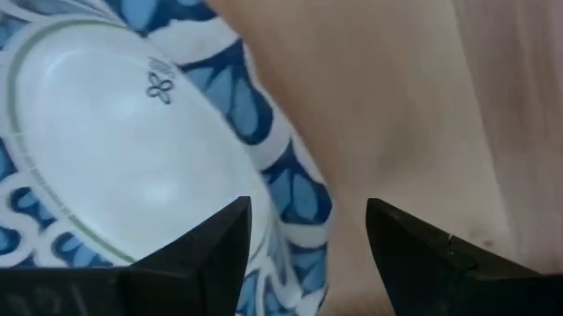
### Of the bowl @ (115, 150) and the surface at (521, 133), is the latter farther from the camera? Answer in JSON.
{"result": false}

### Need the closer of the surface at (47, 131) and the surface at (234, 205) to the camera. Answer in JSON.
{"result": "surface at (234, 205)"}

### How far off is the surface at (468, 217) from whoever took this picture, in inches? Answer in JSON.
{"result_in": 4.2}

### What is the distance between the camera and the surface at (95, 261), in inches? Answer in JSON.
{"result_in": 5.8}

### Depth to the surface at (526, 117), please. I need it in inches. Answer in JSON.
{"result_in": 3.3}

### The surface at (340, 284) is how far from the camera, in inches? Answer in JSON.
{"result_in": 5.7}

